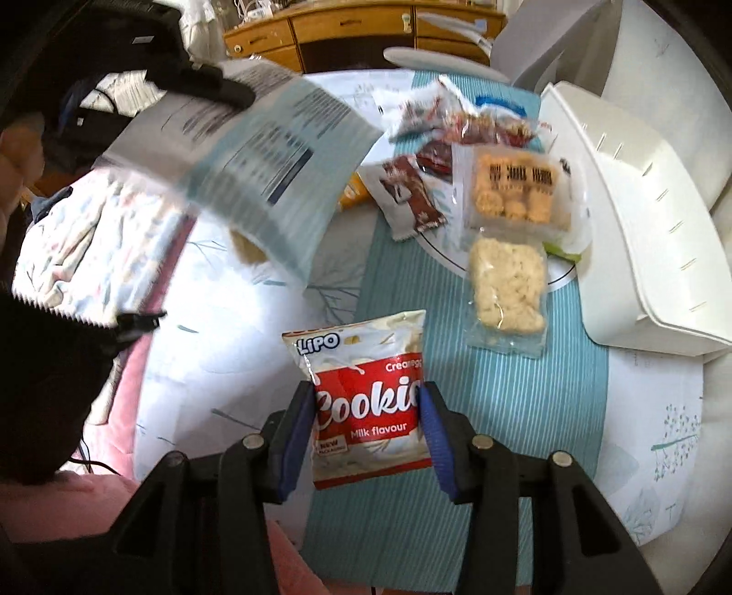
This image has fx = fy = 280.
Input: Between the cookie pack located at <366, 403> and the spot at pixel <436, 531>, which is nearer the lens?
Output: The cookie pack located at <366, 403>
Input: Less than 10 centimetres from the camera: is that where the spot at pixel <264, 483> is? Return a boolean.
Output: True
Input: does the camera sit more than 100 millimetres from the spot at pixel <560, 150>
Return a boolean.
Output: True
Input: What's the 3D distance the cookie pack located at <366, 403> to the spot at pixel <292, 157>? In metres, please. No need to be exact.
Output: About 0.13 metres
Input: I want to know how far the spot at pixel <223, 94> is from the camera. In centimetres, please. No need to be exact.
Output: About 9 centimetres
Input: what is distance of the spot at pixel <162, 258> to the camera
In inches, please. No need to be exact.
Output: About 17 inches
